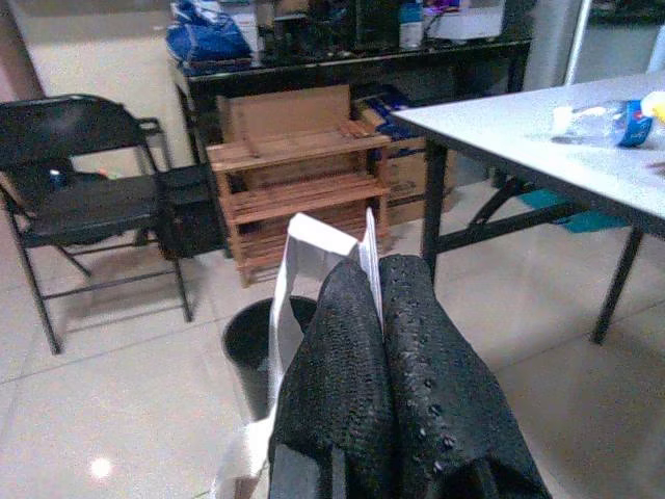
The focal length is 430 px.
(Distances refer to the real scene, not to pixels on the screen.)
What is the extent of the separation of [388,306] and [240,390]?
1043mm

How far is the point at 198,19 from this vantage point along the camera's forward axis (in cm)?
153.3

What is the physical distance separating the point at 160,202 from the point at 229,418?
613 mm

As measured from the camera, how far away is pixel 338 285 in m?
0.080

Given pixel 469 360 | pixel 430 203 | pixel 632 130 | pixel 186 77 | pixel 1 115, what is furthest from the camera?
pixel 186 77

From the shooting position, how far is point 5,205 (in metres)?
1.065

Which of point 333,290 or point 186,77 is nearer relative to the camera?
point 333,290

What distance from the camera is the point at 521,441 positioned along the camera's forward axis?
60mm

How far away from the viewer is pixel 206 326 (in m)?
1.237

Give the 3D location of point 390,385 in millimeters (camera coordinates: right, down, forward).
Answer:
(8, 20, 61)

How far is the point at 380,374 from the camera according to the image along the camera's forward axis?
6.1 cm

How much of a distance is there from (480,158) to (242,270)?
961mm

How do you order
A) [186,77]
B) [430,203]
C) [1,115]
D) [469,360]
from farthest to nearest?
[186,77] > [1,115] > [430,203] > [469,360]

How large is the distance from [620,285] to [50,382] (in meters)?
1.451

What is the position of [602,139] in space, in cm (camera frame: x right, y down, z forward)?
(32.3, -13.4, 51.5)

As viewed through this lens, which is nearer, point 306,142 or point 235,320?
point 235,320

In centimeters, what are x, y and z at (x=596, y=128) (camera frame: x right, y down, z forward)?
(31.6, -14.7, 51.3)

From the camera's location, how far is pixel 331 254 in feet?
0.396

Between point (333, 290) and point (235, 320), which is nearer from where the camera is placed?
point (333, 290)

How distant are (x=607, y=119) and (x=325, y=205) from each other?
0.918 m

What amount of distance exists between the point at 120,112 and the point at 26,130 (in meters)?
0.210

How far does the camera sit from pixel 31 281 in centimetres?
111.0

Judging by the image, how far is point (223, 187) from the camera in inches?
47.81
